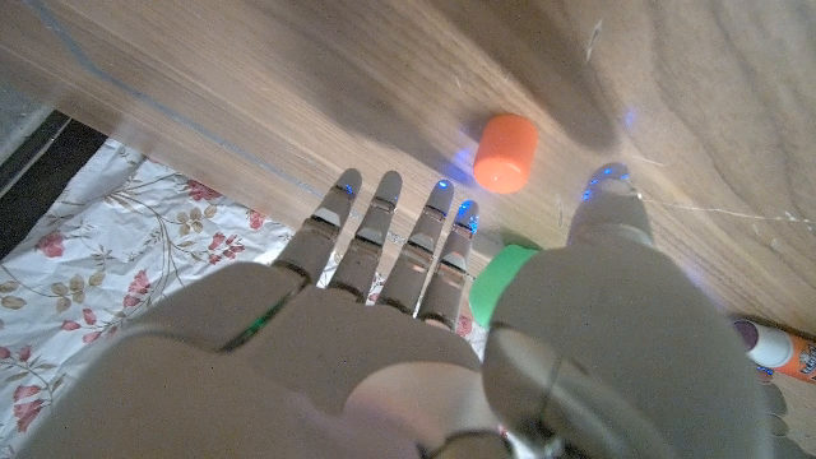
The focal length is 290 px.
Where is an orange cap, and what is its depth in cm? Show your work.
Pixel: (504, 153)
Opposite edges: (478, 145), (533, 162)
Size in pixels = √((533 - 478)² + (162 - 145)²) = 58 px
True size ≈ 2.6 cm
Distance from the camera = focal length × true size / size in pixels = 290 × 2.6 / 58 = 13.0 cm
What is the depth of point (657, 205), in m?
0.151
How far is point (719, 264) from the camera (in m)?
0.173
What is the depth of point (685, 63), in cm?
9.4
